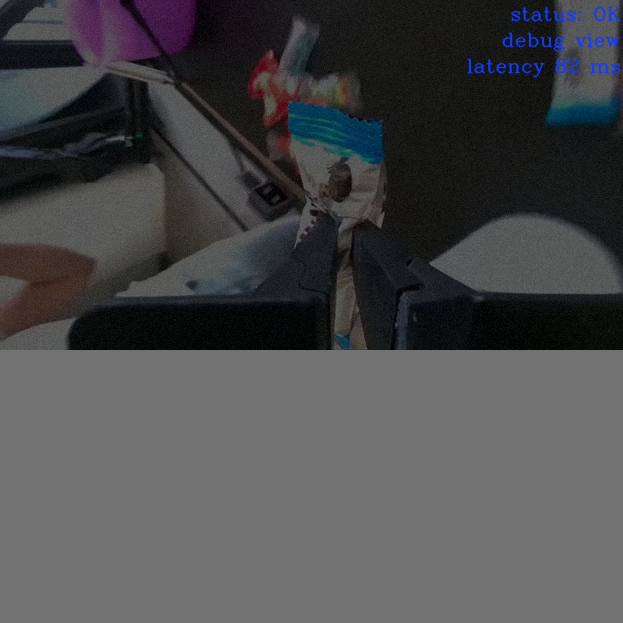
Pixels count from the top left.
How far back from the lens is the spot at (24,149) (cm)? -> 65
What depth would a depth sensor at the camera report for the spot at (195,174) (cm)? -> 238
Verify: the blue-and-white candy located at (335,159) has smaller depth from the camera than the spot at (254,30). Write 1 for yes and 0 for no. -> 1
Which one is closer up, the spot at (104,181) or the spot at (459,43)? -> spot at (459,43)
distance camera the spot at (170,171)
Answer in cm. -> 267
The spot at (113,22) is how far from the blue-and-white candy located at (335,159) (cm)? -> 41
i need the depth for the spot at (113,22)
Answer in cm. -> 37
